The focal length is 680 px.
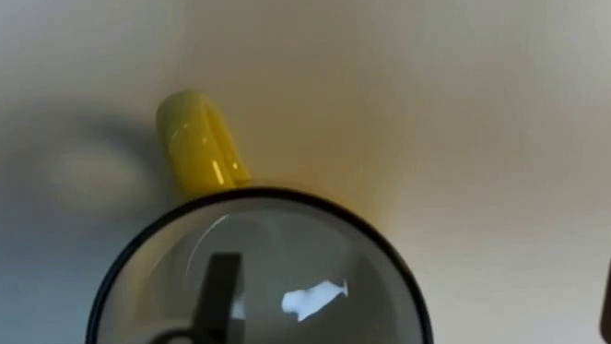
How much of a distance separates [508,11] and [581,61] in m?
0.034

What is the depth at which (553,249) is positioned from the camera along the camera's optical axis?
26.8 centimetres

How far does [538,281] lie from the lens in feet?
0.882

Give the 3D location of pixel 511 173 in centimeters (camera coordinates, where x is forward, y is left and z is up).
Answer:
(26.5, -8.0, -0.1)

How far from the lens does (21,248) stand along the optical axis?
26.9 cm

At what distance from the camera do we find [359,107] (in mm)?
263

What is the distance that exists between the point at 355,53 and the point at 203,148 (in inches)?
3.45

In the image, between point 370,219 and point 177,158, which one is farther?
point 370,219

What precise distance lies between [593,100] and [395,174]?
8.1 centimetres

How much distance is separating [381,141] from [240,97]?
0.188 ft

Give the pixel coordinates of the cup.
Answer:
(306,341)

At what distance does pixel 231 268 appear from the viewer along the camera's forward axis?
14.7cm

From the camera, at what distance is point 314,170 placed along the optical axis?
0.265 meters

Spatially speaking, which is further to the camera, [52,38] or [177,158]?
[52,38]

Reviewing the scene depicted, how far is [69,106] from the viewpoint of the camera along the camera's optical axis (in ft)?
0.865

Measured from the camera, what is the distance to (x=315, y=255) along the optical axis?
22.5 cm

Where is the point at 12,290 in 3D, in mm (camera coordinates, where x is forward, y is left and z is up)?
(271, 119, -48)
